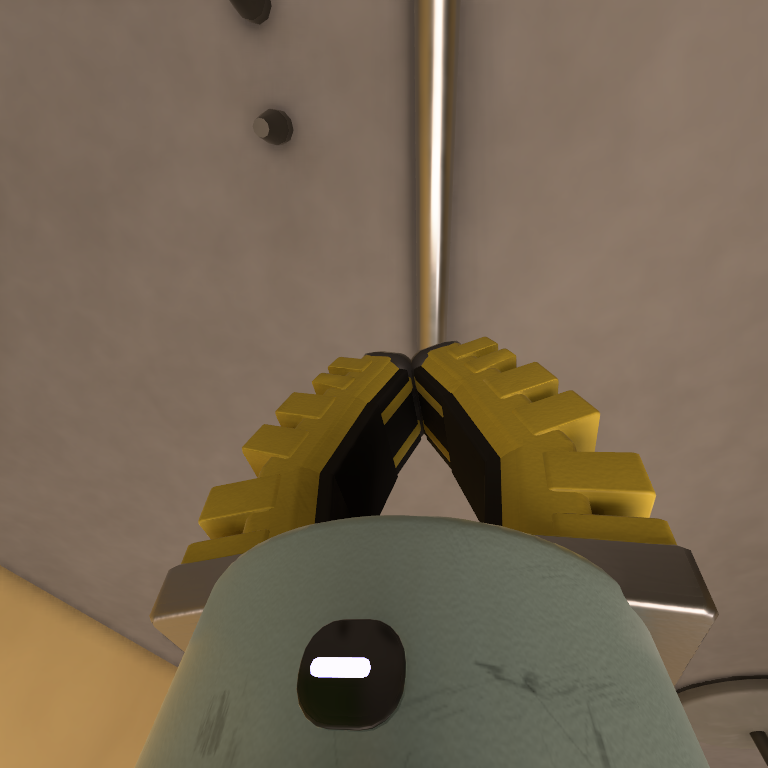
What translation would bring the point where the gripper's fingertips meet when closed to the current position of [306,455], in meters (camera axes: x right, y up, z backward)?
(-0.028, -0.009, 0.034)

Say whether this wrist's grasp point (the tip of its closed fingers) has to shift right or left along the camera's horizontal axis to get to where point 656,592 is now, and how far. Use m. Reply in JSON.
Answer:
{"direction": "right", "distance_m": 0.023}

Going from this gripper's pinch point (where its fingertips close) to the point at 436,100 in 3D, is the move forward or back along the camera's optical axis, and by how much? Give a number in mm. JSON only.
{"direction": "forward", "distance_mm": 192}

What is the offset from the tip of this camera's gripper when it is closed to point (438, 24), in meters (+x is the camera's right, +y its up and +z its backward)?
(0.030, 0.277, -0.166)

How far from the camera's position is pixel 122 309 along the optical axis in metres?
0.481

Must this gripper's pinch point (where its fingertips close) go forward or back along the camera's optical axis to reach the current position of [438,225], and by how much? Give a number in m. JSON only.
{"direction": "forward", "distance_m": 0.246}

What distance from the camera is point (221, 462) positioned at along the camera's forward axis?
63.2 centimetres

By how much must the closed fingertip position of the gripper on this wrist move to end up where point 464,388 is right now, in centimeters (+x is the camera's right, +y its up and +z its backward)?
(0.9, 0.6, 2.5)

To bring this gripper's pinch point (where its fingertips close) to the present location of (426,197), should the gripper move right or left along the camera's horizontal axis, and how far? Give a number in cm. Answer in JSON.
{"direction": "right", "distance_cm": 2.9}

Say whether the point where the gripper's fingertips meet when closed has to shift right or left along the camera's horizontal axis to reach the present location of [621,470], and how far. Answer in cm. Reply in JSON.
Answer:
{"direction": "right", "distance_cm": 3.0}

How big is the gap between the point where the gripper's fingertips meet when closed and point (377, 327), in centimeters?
36.0

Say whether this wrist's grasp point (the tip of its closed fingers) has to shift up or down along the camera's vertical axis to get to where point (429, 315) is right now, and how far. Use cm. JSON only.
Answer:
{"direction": "up", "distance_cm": 8.2}

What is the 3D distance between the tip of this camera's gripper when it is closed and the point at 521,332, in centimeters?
38.1

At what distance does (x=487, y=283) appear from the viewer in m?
0.427

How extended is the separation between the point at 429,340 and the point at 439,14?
273mm

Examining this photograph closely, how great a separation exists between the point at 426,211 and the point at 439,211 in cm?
1.2

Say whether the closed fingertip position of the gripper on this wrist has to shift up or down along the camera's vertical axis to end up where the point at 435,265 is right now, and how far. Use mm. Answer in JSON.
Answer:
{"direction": "up", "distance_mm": 128}

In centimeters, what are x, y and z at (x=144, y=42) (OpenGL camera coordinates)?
(-20.9, 29.8, -32.9)

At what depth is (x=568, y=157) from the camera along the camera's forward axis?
35.4 cm
